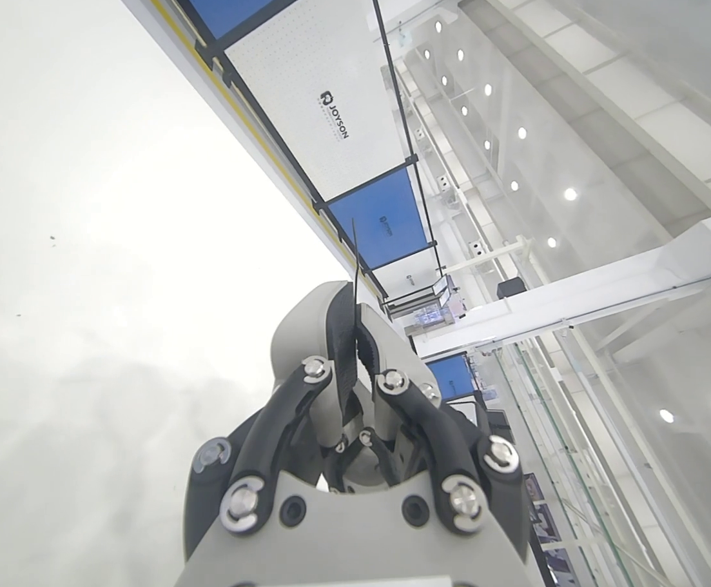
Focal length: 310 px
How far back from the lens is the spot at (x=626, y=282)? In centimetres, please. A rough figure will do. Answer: ~310 cm.
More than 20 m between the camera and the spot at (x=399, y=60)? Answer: No.
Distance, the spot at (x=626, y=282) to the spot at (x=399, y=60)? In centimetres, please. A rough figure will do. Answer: ~682 cm.
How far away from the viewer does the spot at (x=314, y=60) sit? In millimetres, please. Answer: ~1851 mm.
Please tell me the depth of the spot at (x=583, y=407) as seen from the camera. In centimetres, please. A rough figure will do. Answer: ~472 cm.
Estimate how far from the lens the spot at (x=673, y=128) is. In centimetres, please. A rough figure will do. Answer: ~313 cm.
